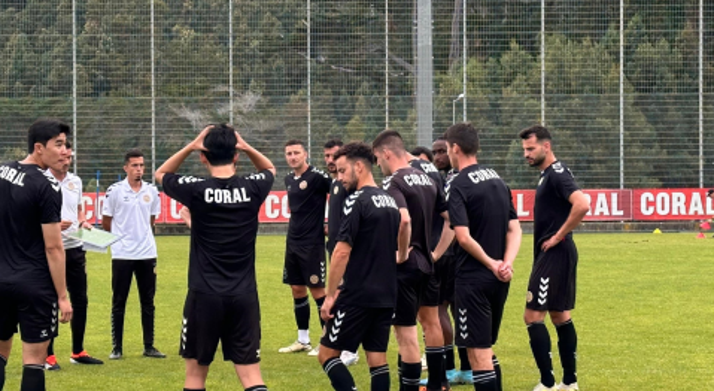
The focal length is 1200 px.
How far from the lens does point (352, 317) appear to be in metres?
7.31

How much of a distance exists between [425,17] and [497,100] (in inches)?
565

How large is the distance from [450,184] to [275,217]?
90.0ft

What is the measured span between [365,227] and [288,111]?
3009cm

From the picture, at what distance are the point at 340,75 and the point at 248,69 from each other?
9.54ft

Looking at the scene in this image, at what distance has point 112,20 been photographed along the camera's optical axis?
3757 centimetres

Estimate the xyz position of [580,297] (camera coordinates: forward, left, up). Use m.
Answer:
(16.42, -3.07, -1.40)

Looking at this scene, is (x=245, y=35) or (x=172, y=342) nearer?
(x=172, y=342)

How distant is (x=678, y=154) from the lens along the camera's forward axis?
36.6m

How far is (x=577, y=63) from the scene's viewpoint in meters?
37.7

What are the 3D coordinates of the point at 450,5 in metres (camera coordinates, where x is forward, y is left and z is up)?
(38.54, -3.00, 6.07)

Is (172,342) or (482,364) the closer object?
(482,364)

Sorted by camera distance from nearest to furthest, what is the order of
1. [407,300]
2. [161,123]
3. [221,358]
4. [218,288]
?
[218,288] → [407,300] → [221,358] → [161,123]

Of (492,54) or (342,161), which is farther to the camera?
(492,54)

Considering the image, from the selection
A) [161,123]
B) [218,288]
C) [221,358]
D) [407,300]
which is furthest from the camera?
[161,123]

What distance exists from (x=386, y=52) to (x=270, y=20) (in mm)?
3814

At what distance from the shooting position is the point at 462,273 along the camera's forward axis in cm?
776

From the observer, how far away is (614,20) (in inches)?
1507

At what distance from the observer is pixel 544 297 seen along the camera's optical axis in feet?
29.1

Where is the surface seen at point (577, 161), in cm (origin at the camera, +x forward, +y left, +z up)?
(3657, -671, 102)

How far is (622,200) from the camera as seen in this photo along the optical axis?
3579 cm

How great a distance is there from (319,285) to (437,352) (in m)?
2.54

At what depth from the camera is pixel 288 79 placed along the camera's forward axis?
37.5 m
